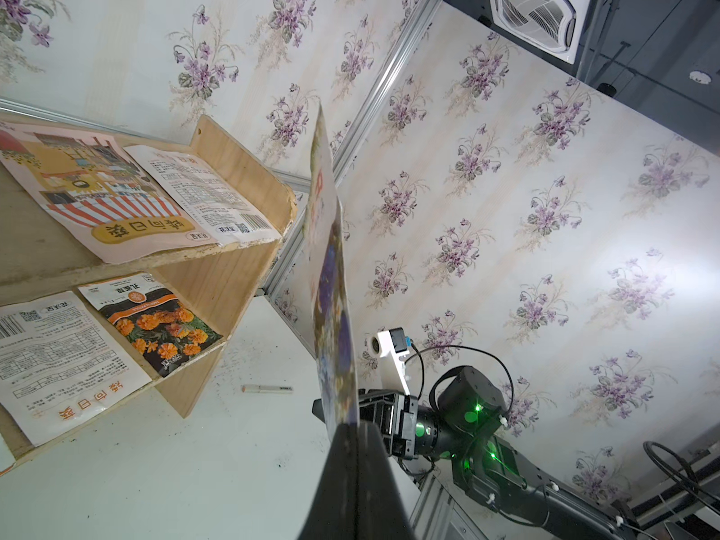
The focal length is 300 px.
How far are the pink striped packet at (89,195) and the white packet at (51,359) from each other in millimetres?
212 millimeters

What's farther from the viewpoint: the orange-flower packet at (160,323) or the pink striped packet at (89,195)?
the orange-flower packet

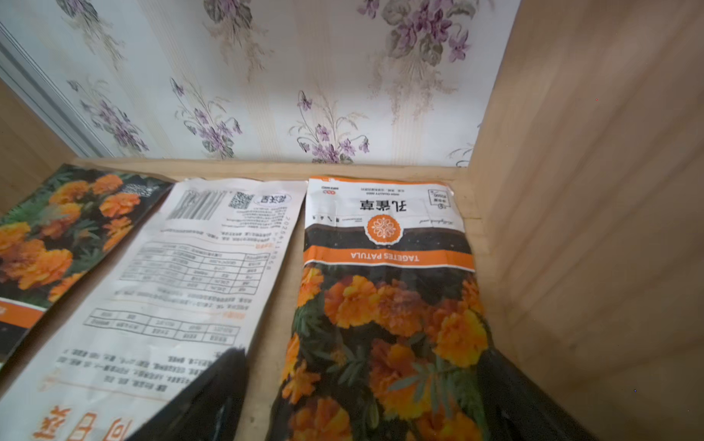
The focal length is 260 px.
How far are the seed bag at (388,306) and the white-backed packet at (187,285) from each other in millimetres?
120 millimeters

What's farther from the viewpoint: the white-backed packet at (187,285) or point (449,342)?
the white-backed packet at (187,285)

